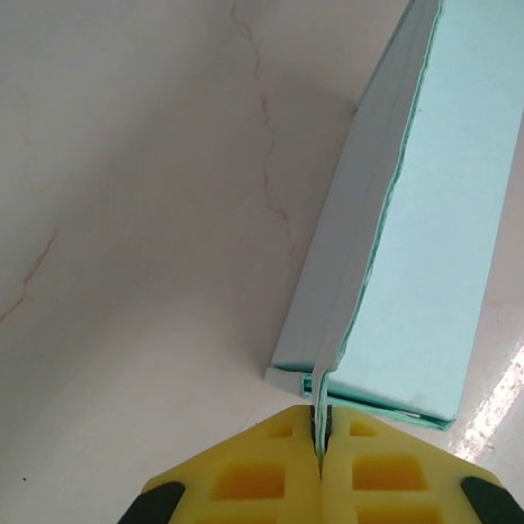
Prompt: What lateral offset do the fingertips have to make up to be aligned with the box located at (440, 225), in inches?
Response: 1.3 to the right

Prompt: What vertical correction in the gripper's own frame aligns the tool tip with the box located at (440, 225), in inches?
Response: 1.2 up

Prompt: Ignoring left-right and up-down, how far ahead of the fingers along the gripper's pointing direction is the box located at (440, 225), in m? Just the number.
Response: 0.048

